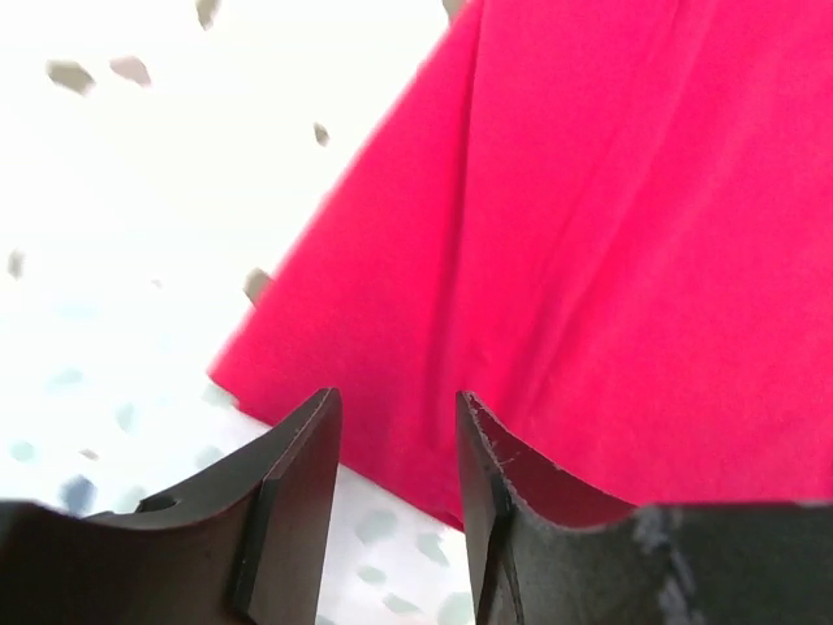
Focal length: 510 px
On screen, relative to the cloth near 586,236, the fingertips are lower.
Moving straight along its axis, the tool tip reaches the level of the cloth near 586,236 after 8 cm.
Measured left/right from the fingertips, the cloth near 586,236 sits 7 cm right.
